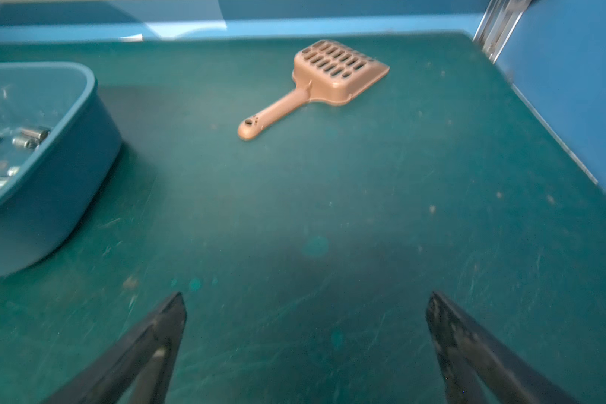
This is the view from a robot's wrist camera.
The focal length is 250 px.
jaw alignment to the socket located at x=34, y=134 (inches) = left: 11.3, up: 0.2
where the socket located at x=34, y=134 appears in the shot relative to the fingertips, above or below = above
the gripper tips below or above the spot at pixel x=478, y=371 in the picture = above
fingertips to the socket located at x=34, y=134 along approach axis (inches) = 7.4
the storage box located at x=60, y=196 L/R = left
